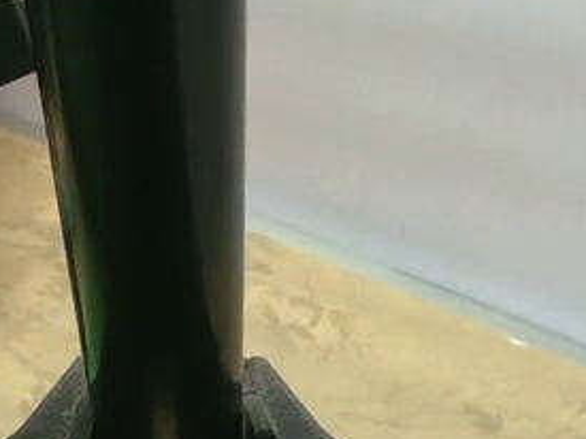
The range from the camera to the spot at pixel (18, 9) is 17 cm.
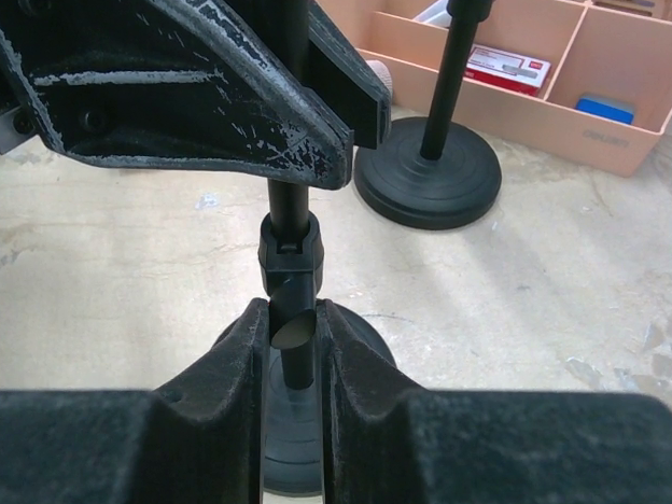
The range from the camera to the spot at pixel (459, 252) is 33 cm.
